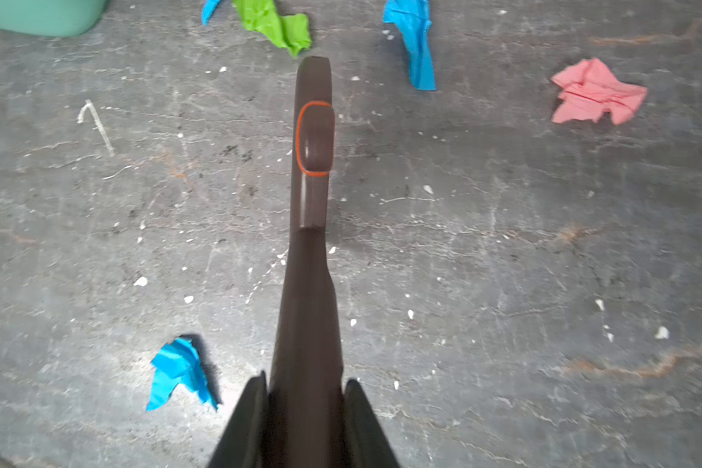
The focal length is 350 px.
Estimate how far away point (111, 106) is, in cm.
37.2
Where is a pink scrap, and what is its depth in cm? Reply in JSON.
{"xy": [594, 94], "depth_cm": 29.7}
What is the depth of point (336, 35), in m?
0.350
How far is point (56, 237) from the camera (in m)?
0.359
